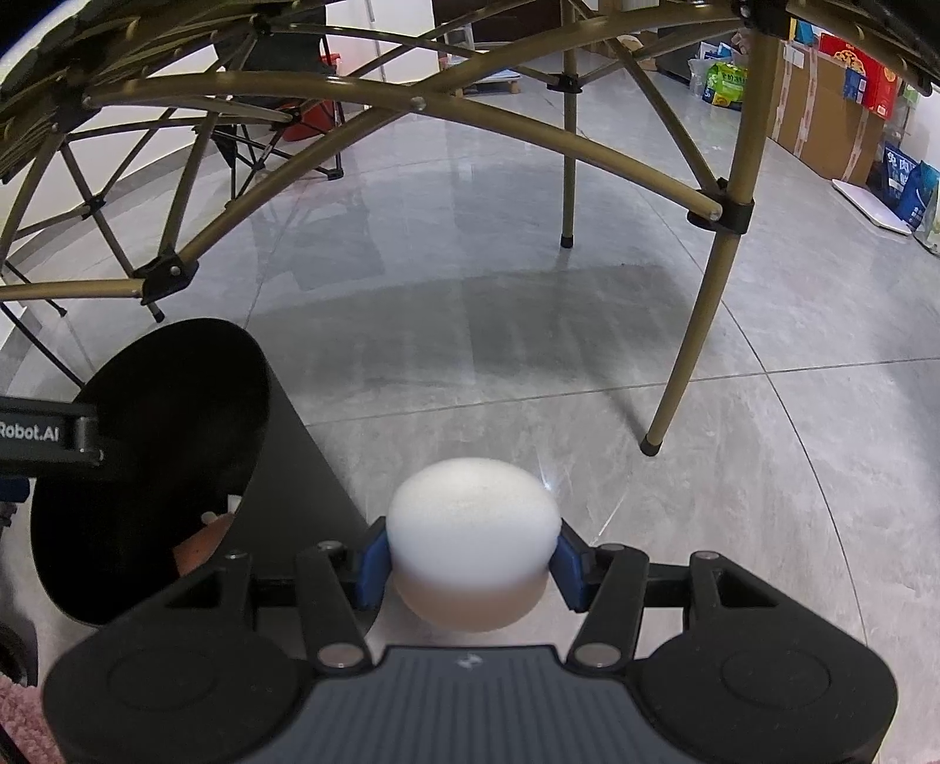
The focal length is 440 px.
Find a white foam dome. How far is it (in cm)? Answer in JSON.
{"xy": [472, 516], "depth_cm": 11.3}
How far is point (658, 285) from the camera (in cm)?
65.5
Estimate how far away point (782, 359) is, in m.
0.555
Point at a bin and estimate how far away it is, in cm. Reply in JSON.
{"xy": [146, 411], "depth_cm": 29.0}
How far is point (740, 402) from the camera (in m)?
0.517
